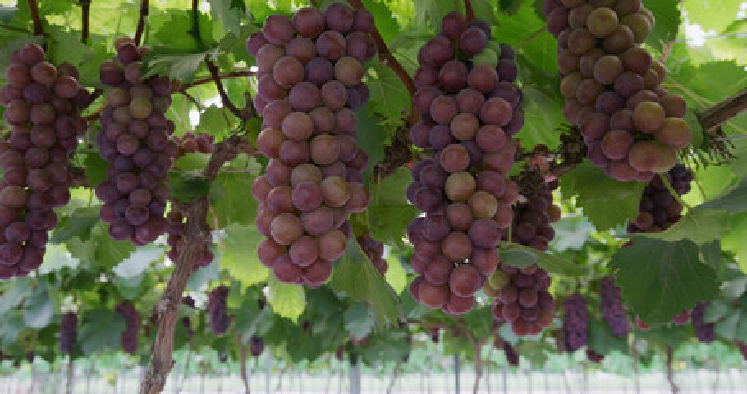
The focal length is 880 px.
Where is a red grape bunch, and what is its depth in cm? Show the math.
Position in the image: (463, 161)
Endpoints: (450, 312), (476, 20)
Size in the image = sqrt((476 - 450)^2 + (312 - 20)^2) = 293 px
True size ≈ 21.7 cm
Distance = focal length * true size / size in the image = 880 * 21.7 / 293 = 65.2 cm
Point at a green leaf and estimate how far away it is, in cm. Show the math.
Position in the image: (662, 278)
Endpoints: (609, 266), (718, 286)
Size in the image = sqrt((718 - 609)^2 + (286 - 266)^2) = 111 px
True size ≈ 10.4 cm
Distance = focal length * true size / size in the image = 880 * 10.4 / 111 = 82.5 cm
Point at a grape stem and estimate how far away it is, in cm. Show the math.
Position in the image: (225, 96)
Endpoints: (206, 58), (245, 119)
Size in the image = sqrt((245 - 206)^2 + (119 - 58)^2) = 72 px
True size ≈ 7.6 cm
Distance = focal length * true size / size in the image = 880 * 7.6 / 72 = 92.9 cm
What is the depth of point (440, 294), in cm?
62.1
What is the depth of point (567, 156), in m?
0.837
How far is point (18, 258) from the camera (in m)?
0.836
